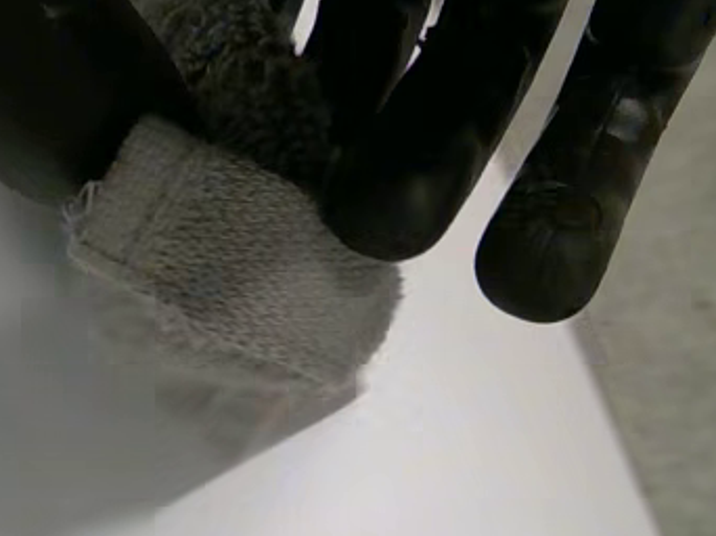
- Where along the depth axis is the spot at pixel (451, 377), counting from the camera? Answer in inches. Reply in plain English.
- The estimated depth of the spot at pixel (451, 377) from the camera is 20.7 inches.
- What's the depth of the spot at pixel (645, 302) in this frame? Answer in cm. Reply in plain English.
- The spot at pixel (645, 302) sits 70.2 centimetres from the camera.
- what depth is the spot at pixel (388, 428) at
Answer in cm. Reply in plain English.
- The distance from the camera to the spot at pixel (388, 428) is 45.4 centimetres.
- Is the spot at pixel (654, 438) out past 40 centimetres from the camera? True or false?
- True.
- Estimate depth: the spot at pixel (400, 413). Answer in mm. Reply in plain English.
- In camera coordinates, the spot at pixel (400, 413) has a depth of 468 millimetres.
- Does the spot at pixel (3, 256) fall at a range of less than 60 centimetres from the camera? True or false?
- True.
